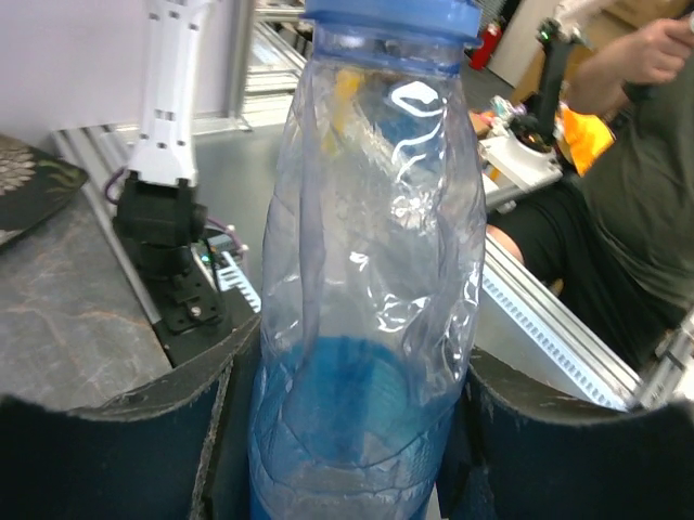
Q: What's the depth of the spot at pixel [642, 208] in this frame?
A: 84.4 centimetres
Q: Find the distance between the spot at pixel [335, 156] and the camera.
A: 8.4 centimetres
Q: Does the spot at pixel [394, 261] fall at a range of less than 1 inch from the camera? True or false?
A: false
